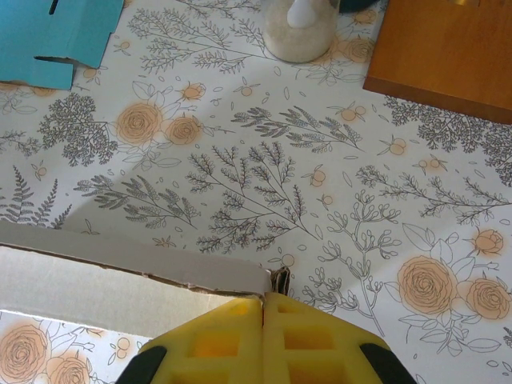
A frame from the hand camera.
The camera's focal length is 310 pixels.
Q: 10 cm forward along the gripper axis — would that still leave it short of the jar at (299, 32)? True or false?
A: True
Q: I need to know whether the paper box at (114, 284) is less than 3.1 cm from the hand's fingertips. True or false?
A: False
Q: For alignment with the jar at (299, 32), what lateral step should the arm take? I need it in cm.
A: Right 3.3 cm
